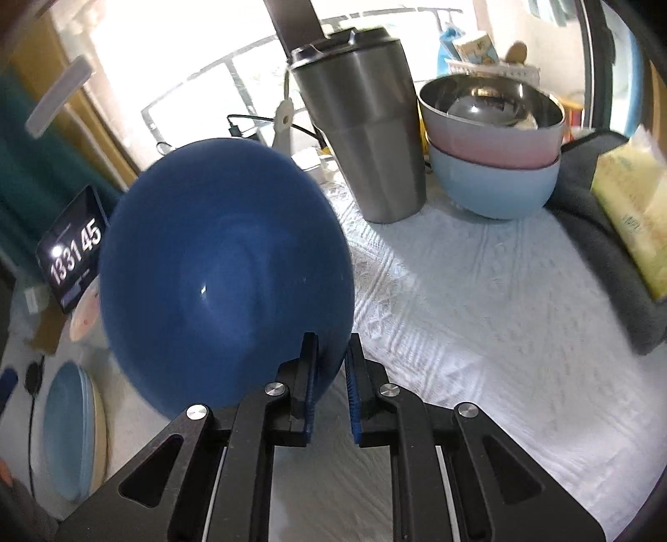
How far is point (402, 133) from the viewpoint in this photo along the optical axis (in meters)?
0.159

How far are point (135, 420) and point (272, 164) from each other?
0.269 m

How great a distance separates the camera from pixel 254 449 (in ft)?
0.167

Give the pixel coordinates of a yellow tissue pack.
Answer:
(634, 209)

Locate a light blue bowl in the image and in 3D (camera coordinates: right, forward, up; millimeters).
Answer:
(496, 188), at (125, 156, 63)

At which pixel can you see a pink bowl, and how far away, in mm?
[492, 142], 127 mm

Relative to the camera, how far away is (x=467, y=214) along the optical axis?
8.17 inches

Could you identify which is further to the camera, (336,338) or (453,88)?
(453,88)

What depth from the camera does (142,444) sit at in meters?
0.150

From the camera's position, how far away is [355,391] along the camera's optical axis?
7.7 centimetres

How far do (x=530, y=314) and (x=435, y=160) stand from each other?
13.9cm

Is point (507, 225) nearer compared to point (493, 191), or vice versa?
point (493, 191)

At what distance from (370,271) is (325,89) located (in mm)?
141

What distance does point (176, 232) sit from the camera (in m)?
0.142

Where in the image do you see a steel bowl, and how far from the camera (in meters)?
(492, 100), 0.155 meters

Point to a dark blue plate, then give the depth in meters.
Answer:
(225, 267), 0.161 meters

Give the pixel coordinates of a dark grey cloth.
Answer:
[605, 267]

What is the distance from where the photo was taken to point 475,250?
18.2 cm

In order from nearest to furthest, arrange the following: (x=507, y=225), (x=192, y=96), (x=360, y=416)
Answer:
1. (x=360, y=416)
2. (x=507, y=225)
3. (x=192, y=96)

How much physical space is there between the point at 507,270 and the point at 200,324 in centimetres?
22.6

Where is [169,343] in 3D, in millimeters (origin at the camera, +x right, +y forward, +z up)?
(-106, 141, -47)

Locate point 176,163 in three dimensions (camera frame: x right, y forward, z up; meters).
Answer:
(-0.082, 0.110, 0.058)

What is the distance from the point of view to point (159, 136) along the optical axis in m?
1.462
